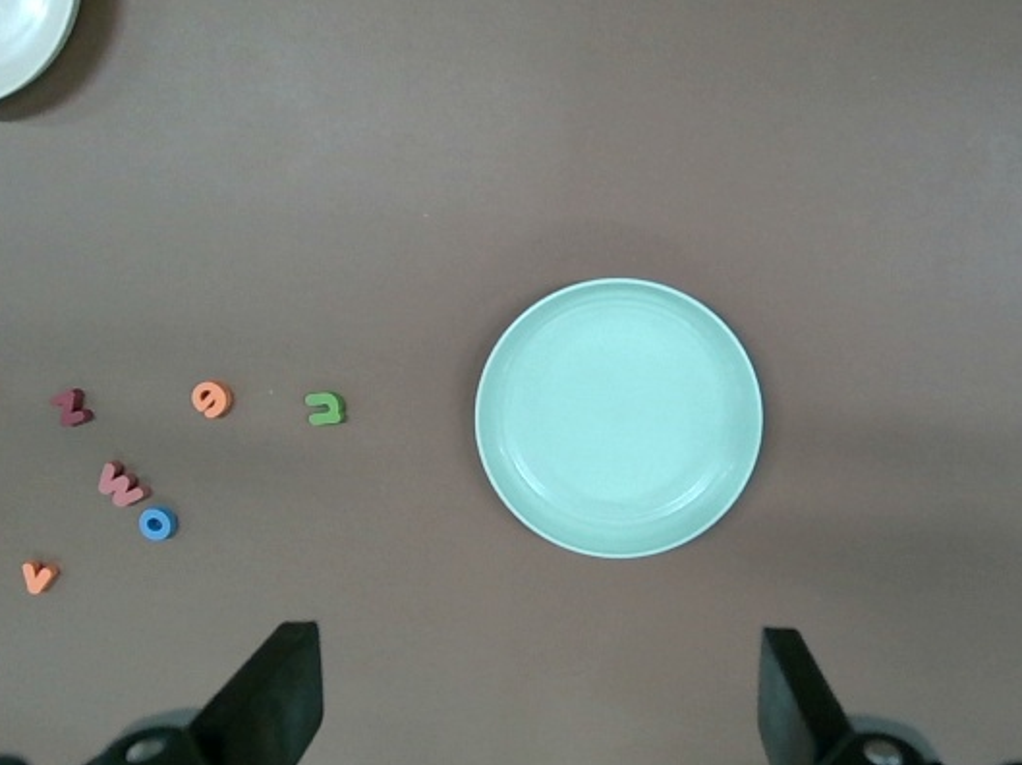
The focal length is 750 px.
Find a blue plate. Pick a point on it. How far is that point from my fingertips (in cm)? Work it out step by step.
Where the fingertips would meet: pixel (546, 644), depth ≈ 16.4 cm
Blue plate: pixel (619, 402), depth ≈ 53.2 cm
Ahead = object depth − fingertip depth = 53.2 − 16.4 = 36.8 cm
Right of the fingertips ≈ 2.7 cm
Down from the fingertips ≈ -3.8 cm
Distance = √(ahead² + right² + down²) = √(36.8² + 2.7² + (-3.8)²) = 37.1 cm
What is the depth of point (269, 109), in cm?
51.3
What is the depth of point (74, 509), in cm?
57.5
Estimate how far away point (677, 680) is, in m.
0.58
